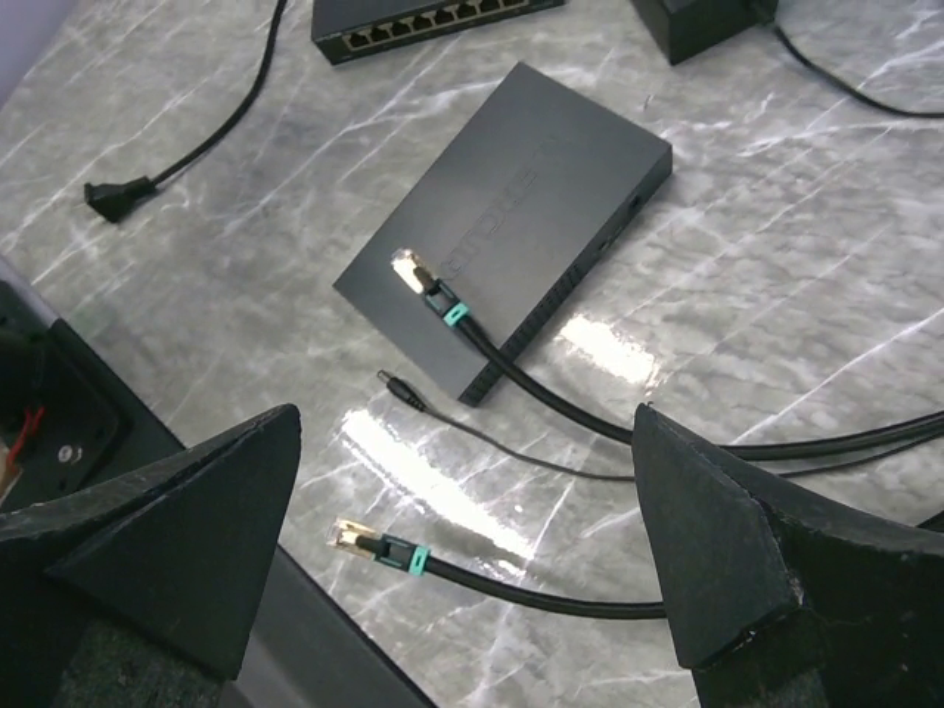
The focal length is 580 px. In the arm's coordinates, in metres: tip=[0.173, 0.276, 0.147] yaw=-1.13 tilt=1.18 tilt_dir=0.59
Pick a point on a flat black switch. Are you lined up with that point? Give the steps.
Flat black switch: at (531, 177)
Going straight down, the gripper lands at: (571, 466)
Error right in the image ~ -0.009 m
Error up in the image ~ 0.140 m
Image right, in the arm's axes = (cos(yaw), sin(yaw)) = (cos(-1.13), sin(-1.13)) = (0.427, -0.904)
Image up, in the arm's axes = (-sin(yaw), cos(yaw)) = (0.904, 0.427)
Move = error right * image right + error up * image up = -0.009 * (0.427, -0.904) + 0.140 * (0.904, 0.427) = (0.123, 0.068) m
Target = tip + move = (0.173, 0.276) + (0.123, 0.068) = (0.296, 0.344) m
Length of the move = sqrt(0.123**2 + 0.068**2) = 0.141 m
Lined up (within 0.02 m)? 0.141 >= 0.02, so no
